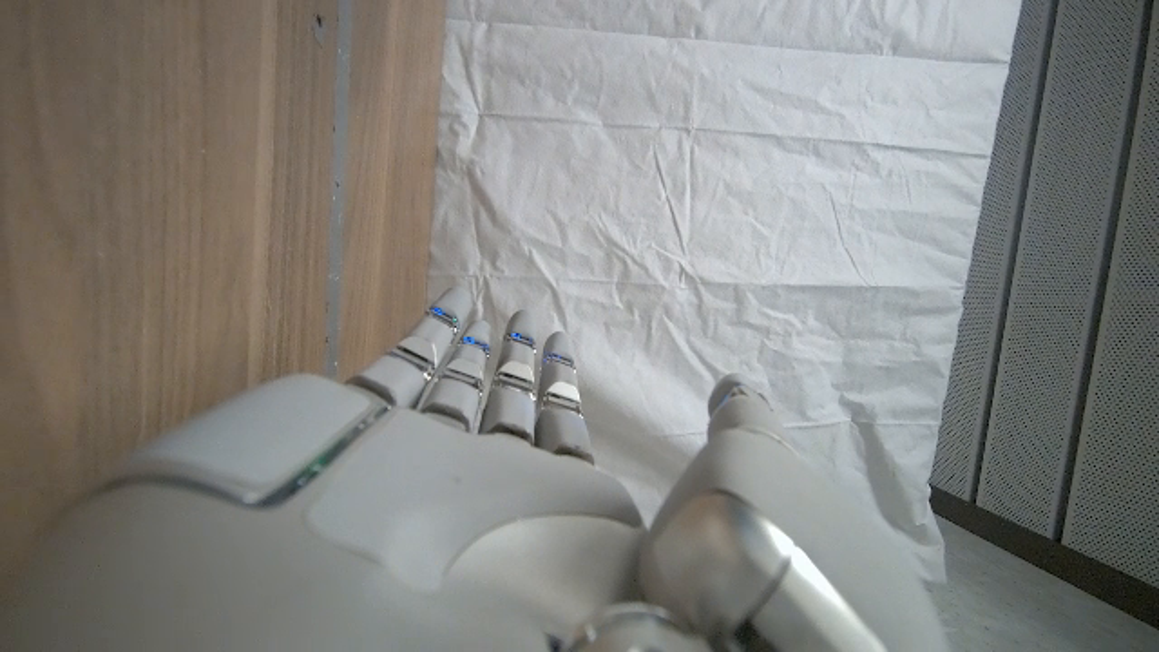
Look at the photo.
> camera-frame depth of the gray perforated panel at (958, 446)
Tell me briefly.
Looks like 1294 mm.
